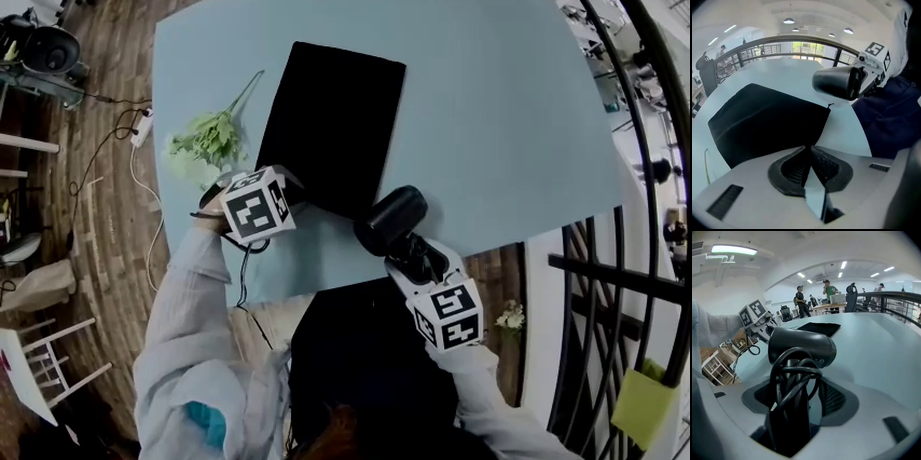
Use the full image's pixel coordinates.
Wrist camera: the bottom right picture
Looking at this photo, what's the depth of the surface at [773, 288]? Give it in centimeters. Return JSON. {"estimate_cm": 280.2}
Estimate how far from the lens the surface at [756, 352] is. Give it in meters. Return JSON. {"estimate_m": 0.327}
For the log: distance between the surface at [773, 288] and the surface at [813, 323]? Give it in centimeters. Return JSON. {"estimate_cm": 426.8}
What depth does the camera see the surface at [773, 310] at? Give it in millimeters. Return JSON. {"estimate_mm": 3158}
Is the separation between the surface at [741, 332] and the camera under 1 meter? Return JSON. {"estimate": false}
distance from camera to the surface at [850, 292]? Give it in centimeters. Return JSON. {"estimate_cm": 88.7}
